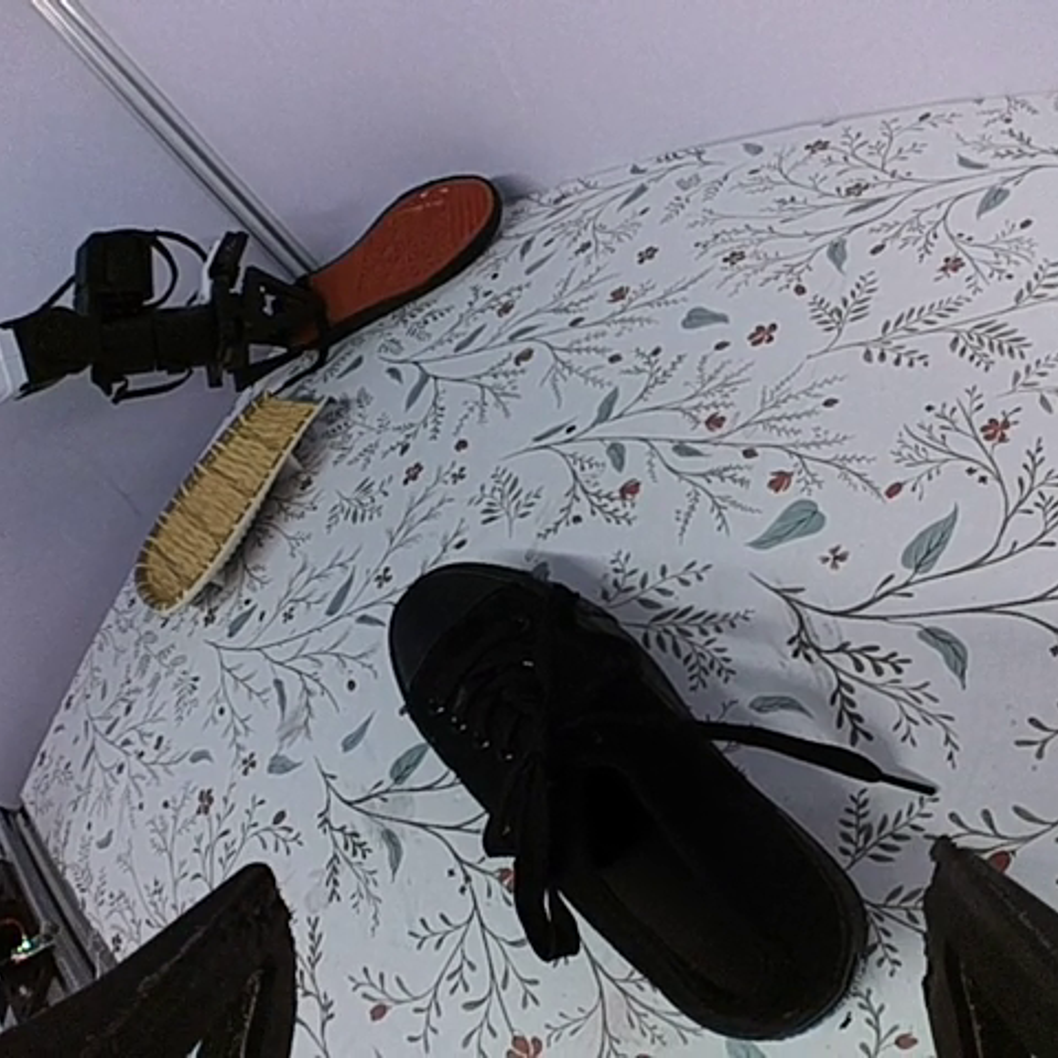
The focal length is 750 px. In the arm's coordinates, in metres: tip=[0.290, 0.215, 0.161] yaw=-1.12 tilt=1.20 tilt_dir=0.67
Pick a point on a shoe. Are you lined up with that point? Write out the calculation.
Shoe: pixel (627, 821)
Going straight down, the gripper lands at: (828, 965)
Gap right in the image ≈ -0.053 m
Gap up in the image ≈ 0.053 m
Image right, in the arm's axes = (cos(yaw), sin(yaw)) = (cos(-1.12), sin(-1.12)) = (0.436, -0.900)
Image up, in the arm's axes = (-sin(yaw), cos(yaw)) = (0.900, 0.436)
Move = gap right * image right + gap up * image up = -0.053 * (0.436, -0.900) + 0.053 * (0.900, 0.436) = (0.025, 0.071) m
Goal = tip + move = (0.290, 0.215) + (0.025, 0.071) = (0.315, 0.286) m
Length of the move = sqrt(0.025^2 + 0.071^2) = 0.075 m
Lined up (within 0.02 m)? 0.075 >= 0.02, so no
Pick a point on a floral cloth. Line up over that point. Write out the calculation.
Floral cloth: pixel (900, 408)
Going straight down, the gripper lands at: (828, 965)
Gap right in the image ≈ 0.068 m
Gap up in the image ≈ 0.216 m
Image right, in the arm's axes = (cos(yaw), sin(yaw)) = (cos(-1.12), sin(-1.12)) = (0.436, -0.900)
Image up, in the arm's axes = (-sin(yaw), cos(yaw)) = (0.900, 0.436)
Move = gap right * image right + gap up * image up = 0.068 * (0.436, -0.900) + 0.216 * (0.900, 0.436) = (0.224, 0.033) m
Goal = tip + move = (0.290, 0.215) + (0.224, 0.033) = (0.514, 0.248) m
Length of the move = sqrt(0.224^2 + 0.033^2) = 0.226 m
Lined up before moving (within 0.02 m)? 0.226 >= 0.02, so no
